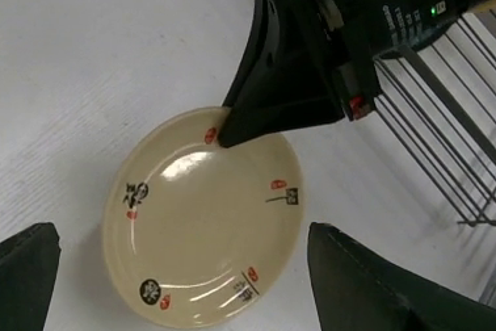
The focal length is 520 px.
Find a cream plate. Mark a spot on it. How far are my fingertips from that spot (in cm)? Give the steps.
Where the fingertips would meet: at (178, 234), depth ≈ 14.9 cm
Cream plate: at (202, 216), depth ≈ 35.3 cm
Forward = object depth − fingertip depth = 35.3 − 14.9 = 20.4 cm
Right of the fingertips ≈ 0.8 cm
Down from the fingertips ≈ 1.0 cm
Distance = √(forward² + right² + down²) = √(20.4² + 0.8² + 1.0²) = 20.4 cm
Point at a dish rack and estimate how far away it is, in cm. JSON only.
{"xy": [462, 84], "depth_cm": 60.3}
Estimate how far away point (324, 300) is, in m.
0.131
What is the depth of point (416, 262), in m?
0.504
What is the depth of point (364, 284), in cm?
9.9
